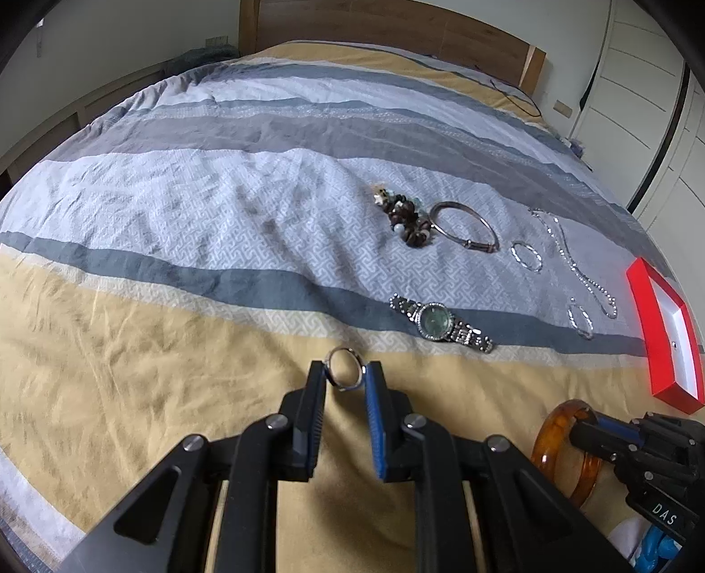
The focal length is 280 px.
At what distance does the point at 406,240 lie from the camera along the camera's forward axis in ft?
0.658

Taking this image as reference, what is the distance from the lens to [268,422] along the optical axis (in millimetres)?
73

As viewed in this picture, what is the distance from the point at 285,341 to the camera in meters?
0.141

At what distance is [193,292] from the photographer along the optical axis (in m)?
0.150

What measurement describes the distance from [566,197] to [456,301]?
0.387 m

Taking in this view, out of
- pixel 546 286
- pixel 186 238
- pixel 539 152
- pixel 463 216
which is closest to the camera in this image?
pixel 186 238

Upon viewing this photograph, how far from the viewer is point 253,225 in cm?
18.8

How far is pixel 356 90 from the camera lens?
532 mm

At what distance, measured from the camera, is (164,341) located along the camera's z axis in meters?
0.127

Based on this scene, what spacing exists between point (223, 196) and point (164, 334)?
0.429ft

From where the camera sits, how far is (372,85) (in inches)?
24.20

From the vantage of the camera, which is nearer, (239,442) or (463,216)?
(239,442)

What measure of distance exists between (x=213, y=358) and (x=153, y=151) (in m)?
0.323

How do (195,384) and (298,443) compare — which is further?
(195,384)

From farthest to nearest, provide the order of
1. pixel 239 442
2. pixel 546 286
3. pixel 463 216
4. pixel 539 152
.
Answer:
pixel 539 152, pixel 463 216, pixel 546 286, pixel 239 442

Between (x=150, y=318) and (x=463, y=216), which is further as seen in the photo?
(x=463, y=216)

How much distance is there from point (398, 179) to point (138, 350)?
0.265 m

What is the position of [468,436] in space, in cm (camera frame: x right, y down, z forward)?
(6.0, 7.6, 11.7)

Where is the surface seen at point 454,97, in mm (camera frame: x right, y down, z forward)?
(365, -674, 764)

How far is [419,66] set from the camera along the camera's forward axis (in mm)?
954

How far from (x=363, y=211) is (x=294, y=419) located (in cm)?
17.0

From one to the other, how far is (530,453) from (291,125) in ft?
1.428

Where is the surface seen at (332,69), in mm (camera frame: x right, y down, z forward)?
(-66, -795, 778)
